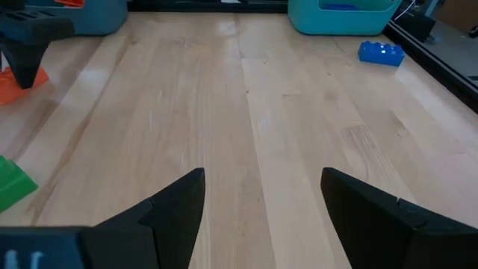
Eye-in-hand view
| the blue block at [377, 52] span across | 32 millimeters. |
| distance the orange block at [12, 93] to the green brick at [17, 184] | 162 millimeters. |
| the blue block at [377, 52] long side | 66 millimeters. |
